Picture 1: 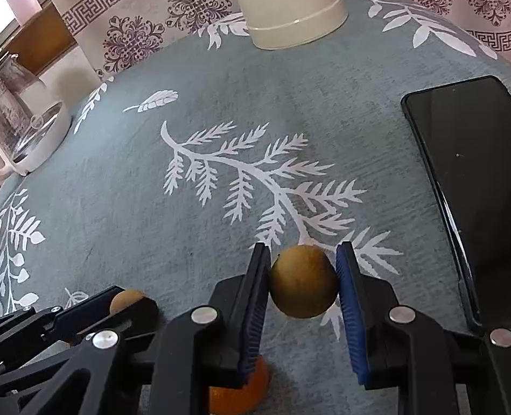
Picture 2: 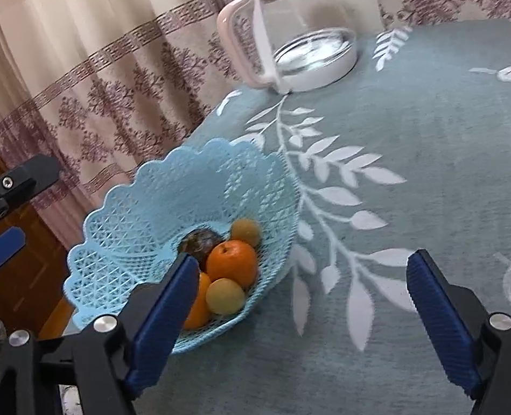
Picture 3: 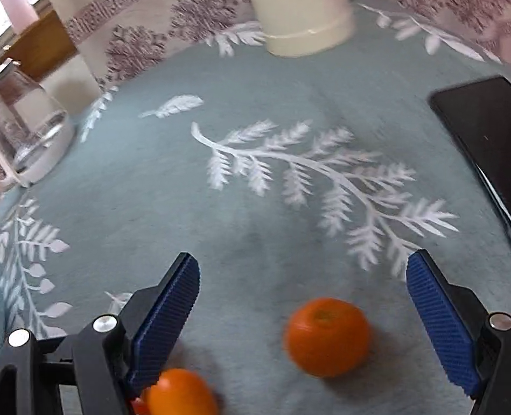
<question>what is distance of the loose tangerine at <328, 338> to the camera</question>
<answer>13.5 centimeters</answer>
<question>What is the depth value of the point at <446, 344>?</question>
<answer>7.5 centimeters</answer>
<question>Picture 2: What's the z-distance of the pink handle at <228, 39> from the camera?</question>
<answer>38.6 centimeters</answer>
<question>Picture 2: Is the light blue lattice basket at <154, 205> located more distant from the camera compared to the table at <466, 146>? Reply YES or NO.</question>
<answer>YES</answer>
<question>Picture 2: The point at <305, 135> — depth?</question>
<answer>36.4 centimeters</answer>
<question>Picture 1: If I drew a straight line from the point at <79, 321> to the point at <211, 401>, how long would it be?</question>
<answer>10.1 centimeters</answer>
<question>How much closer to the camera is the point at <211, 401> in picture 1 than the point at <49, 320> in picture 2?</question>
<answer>144.3 centimeters</answer>
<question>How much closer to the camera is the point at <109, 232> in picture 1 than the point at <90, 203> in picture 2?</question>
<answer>116.2 centimeters</answer>
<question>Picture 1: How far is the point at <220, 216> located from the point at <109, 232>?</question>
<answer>11.4 centimeters</answer>
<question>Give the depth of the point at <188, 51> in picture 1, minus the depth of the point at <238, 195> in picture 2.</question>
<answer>13.9 centimeters</answer>
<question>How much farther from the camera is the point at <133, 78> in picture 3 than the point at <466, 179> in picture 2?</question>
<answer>31.9 centimeters</answer>
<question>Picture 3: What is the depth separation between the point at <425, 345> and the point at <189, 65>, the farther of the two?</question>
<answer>33.6 centimeters</answer>
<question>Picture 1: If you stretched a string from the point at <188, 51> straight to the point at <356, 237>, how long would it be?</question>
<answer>41.1 centimeters</answer>
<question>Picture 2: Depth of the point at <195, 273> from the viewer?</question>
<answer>11.6 centimeters</answer>
